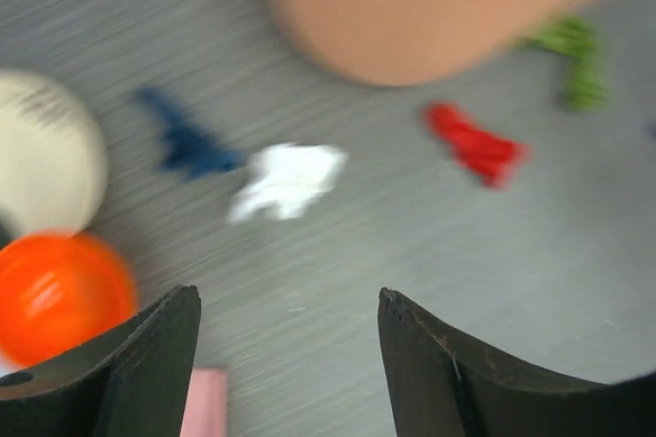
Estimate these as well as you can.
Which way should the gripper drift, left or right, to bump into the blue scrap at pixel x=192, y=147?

left

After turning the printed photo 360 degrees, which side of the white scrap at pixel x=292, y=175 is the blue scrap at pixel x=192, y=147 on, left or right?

left

